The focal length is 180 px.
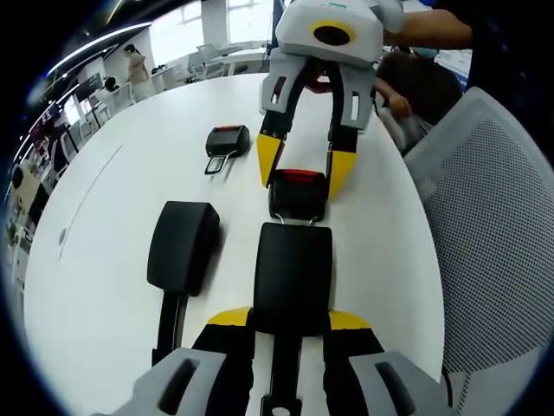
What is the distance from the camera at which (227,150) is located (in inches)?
8.03

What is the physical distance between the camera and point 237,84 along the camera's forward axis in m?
0.407

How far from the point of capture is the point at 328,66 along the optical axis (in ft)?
0.406

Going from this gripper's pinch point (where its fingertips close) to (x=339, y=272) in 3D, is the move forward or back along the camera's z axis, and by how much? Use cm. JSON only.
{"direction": "forward", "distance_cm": 2.9}

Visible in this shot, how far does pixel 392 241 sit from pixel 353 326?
11.0 centimetres

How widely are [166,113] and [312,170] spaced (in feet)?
1.329

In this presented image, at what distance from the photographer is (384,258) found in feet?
0.493

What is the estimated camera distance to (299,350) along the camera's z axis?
107 millimetres

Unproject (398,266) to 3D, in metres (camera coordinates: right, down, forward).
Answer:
(0.108, 0.044, 0.146)

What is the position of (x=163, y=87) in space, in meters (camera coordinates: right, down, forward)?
(-2.264, -2.462, 2.157)

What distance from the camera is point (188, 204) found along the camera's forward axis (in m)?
0.140

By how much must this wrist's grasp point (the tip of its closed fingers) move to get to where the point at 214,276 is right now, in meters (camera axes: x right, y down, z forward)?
(-0.063, -0.011, 0.025)

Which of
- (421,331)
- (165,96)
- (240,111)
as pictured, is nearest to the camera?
(421,331)

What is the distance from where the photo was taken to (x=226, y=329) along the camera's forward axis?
7.7 cm

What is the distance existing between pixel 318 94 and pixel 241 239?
381 mm

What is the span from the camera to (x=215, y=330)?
7.5 centimetres

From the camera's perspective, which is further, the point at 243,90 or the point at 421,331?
the point at 243,90

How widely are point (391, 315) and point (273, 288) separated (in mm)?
107

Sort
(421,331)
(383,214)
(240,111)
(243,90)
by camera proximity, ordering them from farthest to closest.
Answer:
1. (243,90)
2. (240,111)
3. (383,214)
4. (421,331)

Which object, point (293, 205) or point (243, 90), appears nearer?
point (293, 205)

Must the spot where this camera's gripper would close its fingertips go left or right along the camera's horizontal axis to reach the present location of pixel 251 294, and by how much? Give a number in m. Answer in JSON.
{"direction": "left", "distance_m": 0.030}

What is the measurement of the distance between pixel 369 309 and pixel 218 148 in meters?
0.235

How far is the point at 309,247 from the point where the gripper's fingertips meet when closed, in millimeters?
43

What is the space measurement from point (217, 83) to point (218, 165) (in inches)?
18.08

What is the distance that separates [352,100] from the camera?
12.9 cm

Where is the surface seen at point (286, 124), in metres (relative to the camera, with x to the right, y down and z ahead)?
(0.001, -0.086, 0.148)

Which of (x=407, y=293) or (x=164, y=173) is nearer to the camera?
(x=407, y=293)
